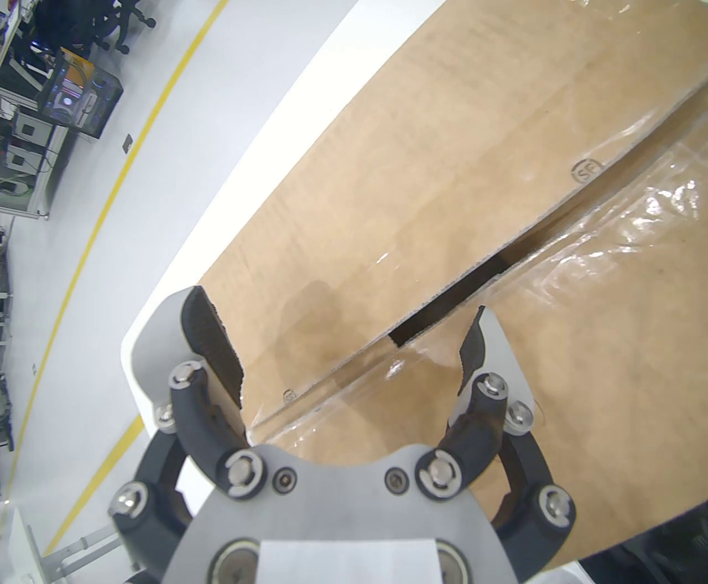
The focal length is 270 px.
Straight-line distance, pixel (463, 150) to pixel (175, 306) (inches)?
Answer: 5.1 in
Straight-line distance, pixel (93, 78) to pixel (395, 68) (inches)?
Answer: 110.6 in
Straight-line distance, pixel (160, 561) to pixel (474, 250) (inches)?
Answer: 5.3 in
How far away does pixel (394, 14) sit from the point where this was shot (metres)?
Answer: 0.306 m
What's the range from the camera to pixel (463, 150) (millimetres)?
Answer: 112 mm
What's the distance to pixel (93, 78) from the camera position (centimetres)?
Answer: 168.7 cm
